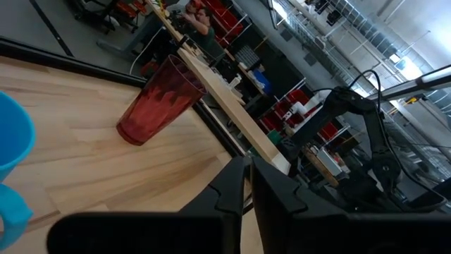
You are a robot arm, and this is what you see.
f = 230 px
Operator: If the picture loses rows of pixels from its top, does the red tumbler located at (173, 91) outlast the blue mug located at (17, 134)?
Robot: no
Operator: If someone pokes the left side of the blue mug located at (17, 134) from the camera's perspective, does it slide closer or farther with respect to the red tumbler located at (173, 91)?
Robot: closer
Operator: In a depth map where nearer surfaces are rendered brighter, which of the red tumbler located at (173, 91) or the blue mug located at (17, 134) would appear brighter?
Robot: the blue mug
Operator: Poking the red tumbler located at (173, 91) so it drifts toward the blue mug located at (17, 134): right or left side, as the camera sees it?
Robot: right
Operator: With y measured downward from the top of the image, whose center has the lower y number, the blue mug located at (17, 134) or the red tumbler located at (173, 91)?
Robot: the red tumbler
Operator: Which of the blue mug located at (17, 134) or the red tumbler located at (173, 91) could a straight wire from the camera reach only using the longer length?
Robot: the red tumbler
